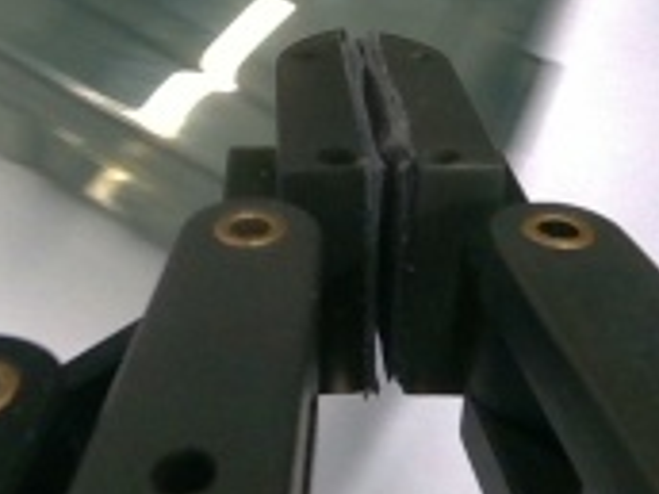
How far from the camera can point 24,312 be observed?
0.14 m

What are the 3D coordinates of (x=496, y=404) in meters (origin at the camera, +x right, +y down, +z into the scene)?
(0.017, 0.016, 0.086)

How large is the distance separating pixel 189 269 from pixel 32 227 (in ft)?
0.28

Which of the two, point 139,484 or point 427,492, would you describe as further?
point 427,492

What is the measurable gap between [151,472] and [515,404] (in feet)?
0.13

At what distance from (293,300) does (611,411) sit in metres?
0.03

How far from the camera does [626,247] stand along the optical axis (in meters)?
0.08

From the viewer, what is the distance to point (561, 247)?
0.08 m

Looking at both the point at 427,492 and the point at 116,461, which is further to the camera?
the point at 427,492

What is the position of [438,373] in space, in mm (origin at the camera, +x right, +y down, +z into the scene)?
(12, 14, 95)

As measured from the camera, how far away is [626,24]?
0.20 m

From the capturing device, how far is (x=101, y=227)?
153 mm

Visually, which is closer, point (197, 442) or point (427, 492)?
point (197, 442)

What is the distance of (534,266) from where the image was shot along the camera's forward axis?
76 mm

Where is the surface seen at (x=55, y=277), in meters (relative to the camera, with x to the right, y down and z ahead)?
(-0.049, 0.005, 0.148)

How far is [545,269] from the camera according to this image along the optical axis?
0.08 metres

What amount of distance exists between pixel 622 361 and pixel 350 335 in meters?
0.04

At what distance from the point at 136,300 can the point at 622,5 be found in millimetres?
140

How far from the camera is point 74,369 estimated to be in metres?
0.07

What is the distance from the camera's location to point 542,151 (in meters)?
0.18

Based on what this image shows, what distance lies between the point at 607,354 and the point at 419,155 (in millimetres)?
31
